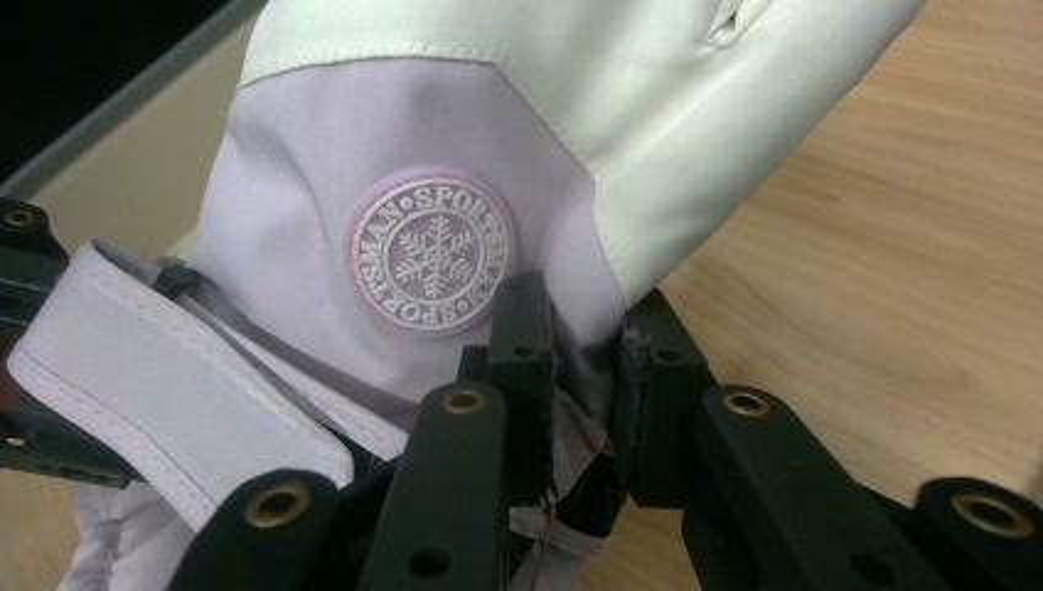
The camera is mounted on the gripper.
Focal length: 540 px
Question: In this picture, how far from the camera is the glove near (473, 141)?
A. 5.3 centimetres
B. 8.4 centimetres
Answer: B.

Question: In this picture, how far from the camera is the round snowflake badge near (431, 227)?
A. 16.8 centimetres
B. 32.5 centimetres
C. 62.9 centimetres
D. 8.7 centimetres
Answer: D.

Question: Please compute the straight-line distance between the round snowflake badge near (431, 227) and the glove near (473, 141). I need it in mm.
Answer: 15 millimetres

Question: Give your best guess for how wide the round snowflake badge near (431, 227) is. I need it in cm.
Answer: 2.5 centimetres

